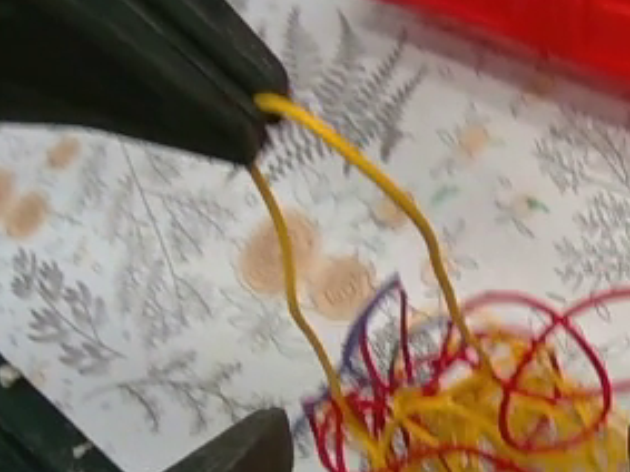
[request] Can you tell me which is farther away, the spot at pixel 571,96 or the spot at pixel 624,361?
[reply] spot at pixel 571,96
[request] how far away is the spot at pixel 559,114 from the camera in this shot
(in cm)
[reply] 34.3
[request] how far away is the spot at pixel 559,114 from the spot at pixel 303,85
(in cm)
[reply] 13.5
